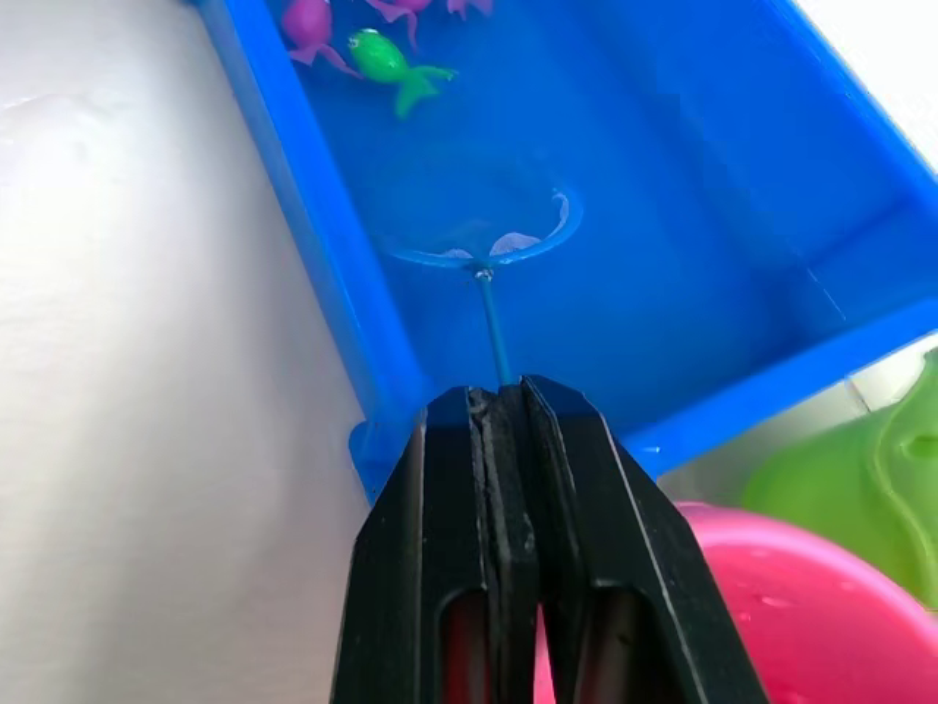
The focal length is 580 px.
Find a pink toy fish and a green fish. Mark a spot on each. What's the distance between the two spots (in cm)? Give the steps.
Pink toy fish: pixel (317, 28), depth ~ 21.0 cm
Green fish: pixel (375, 55), depth ~ 20.6 cm
Difference across the image ~ 2.5 cm
Depth difference = 21.0 - 20.6 = 0.4 cm
Total distance = sqrt(difference across the image**2 + depth difference**2) = sqrt(2.5**2 + 0.4**2) = 2.5 cm
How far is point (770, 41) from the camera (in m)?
0.200
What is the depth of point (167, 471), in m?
0.163
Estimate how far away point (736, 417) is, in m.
0.142
